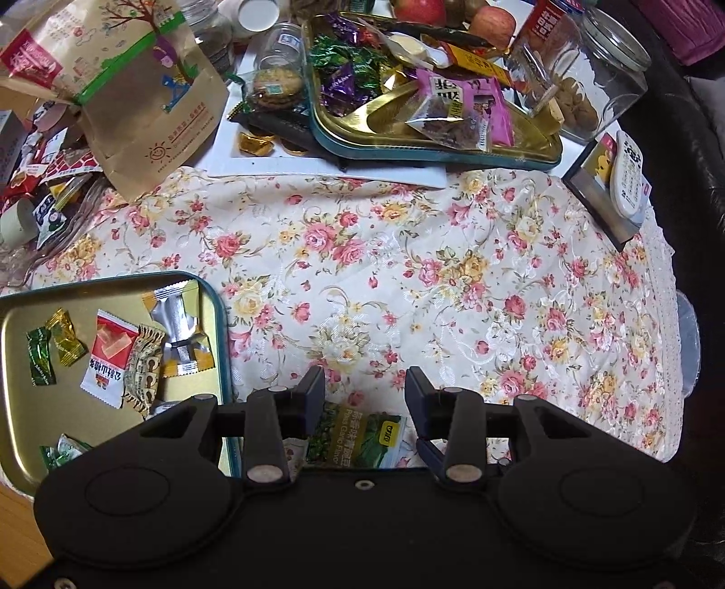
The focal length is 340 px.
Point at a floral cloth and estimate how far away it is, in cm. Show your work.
Location: (489, 281)
Opposite edges: (349, 403), (381, 182)
Size in the image = √((381 − 349)² + (403 − 182)²) = 223 px
Real size ≈ 19.1 cm
Depth = focal length × real size ÷ size in the image = 340 × 19.1 ÷ 223 = 29.1 cm
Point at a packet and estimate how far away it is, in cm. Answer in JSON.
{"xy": [114, 340], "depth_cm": 22.6}
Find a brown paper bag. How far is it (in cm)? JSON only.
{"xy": [149, 94], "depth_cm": 20.7}
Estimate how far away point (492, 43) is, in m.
0.359
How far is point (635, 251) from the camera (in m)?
0.350
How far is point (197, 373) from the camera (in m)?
0.244
